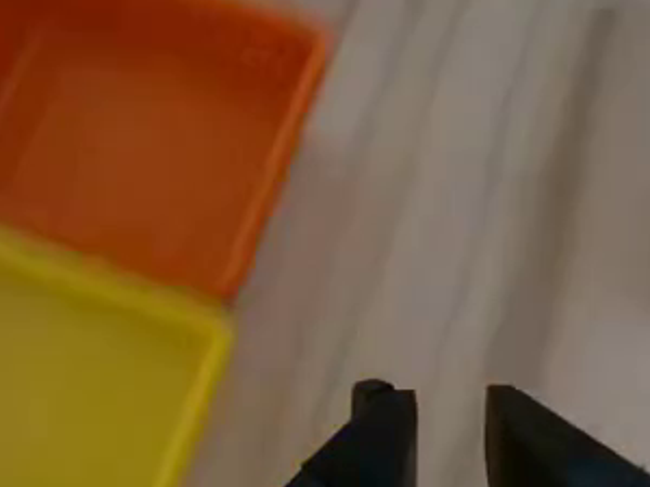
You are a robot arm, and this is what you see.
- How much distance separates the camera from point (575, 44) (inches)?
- 13.1 inches
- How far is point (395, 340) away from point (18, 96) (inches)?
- 7.6 inches
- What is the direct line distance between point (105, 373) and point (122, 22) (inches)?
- 5.6 inches
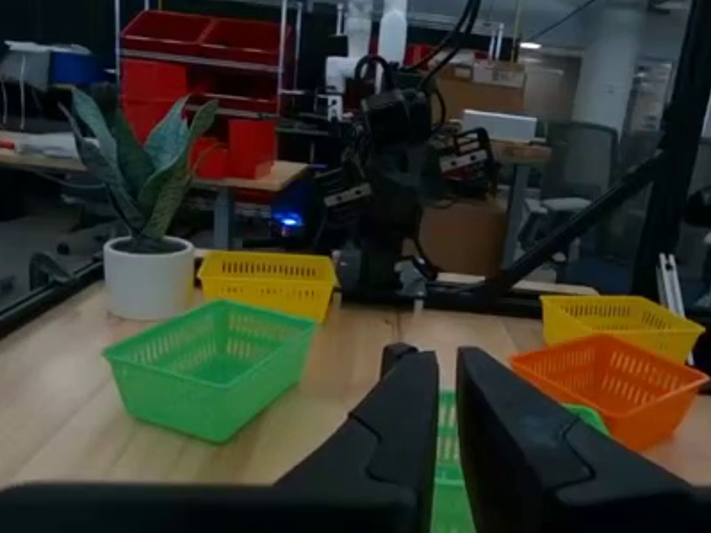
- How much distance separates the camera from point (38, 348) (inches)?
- 22.3 inches
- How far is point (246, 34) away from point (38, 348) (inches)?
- 141.5 inches
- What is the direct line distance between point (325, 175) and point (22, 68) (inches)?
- 147.9 inches
